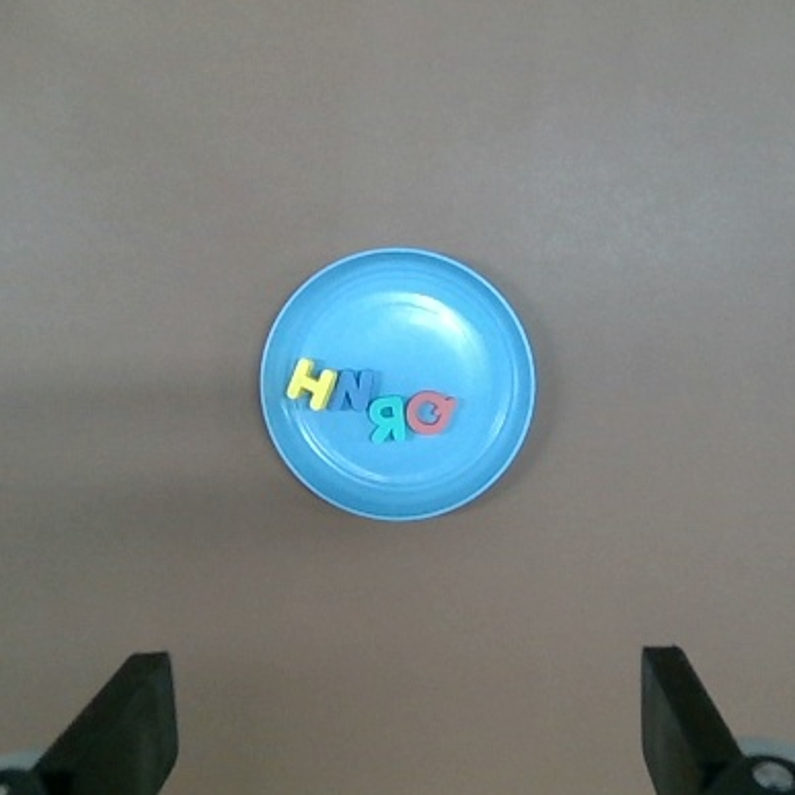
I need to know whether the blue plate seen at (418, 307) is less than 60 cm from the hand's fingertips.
Yes
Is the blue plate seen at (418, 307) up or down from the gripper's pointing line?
Up
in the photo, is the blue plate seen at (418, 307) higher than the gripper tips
Yes
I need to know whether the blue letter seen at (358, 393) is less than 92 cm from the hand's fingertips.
Yes
